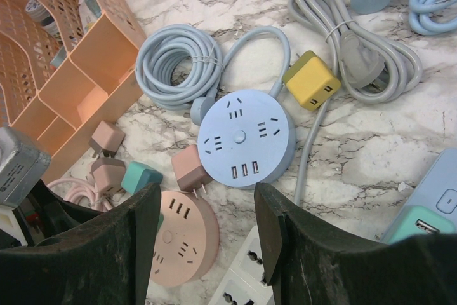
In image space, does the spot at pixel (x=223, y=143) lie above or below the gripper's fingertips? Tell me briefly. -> The spot at pixel (x=223, y=143) appears above the gripper's fingertips in the picture.
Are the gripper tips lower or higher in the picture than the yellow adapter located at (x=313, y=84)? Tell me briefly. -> The gripper tips are lower in the picture.
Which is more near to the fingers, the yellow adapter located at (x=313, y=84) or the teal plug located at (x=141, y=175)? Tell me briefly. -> The yellow adapter is the closer one.
